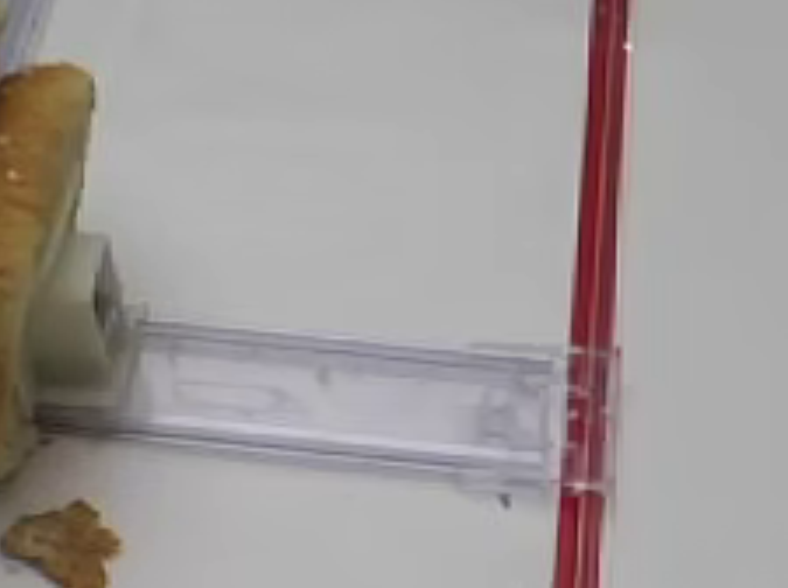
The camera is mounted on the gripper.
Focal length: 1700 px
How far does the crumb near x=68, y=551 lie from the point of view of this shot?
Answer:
0.38 m.
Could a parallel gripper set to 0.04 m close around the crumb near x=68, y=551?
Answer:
yes
